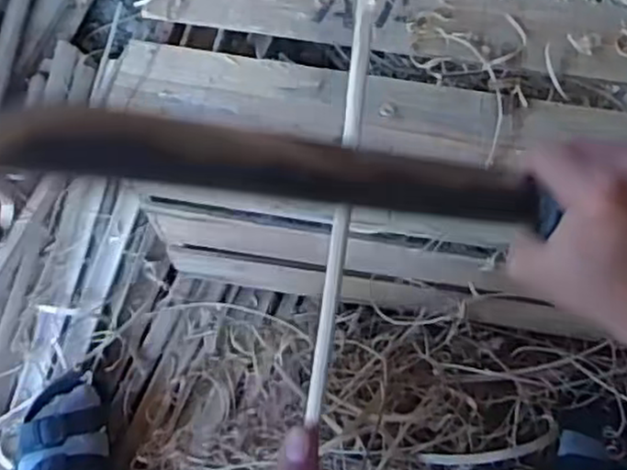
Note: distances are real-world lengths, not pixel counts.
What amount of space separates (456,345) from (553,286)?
500 millimetres

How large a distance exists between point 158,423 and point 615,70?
0.64 meters

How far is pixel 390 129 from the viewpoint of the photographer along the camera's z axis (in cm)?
59.0

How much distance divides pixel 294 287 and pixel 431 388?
0.22 metres

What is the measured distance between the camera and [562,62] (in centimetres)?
61.3

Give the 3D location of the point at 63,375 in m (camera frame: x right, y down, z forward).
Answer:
(-0.290, 0.162, 0.862)

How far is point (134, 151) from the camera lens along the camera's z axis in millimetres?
324

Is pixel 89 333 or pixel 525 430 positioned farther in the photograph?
pixel 89 333

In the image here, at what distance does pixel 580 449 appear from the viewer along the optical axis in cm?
76.7

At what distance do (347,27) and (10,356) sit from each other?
57.8 centimetres

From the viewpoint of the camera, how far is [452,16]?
63.5cm

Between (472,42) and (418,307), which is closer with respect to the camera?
(472,42)

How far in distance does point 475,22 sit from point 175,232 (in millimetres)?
404

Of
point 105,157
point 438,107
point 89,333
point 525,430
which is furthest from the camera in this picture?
point 89,333

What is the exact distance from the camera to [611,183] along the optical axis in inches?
12.44

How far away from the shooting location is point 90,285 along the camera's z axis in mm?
926

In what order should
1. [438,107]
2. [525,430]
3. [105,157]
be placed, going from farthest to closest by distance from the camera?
[525,430] > [438,107] > [105,157]

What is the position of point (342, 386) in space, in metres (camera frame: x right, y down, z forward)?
(0.035, 0.169, 0.824)

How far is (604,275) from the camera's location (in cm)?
33.8

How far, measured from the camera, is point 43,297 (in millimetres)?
915

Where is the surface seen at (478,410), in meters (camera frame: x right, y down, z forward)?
(0.185, 0.194, 0.804)

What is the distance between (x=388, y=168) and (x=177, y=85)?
33.9 centimetres

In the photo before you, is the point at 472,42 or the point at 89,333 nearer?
the point at 472,42
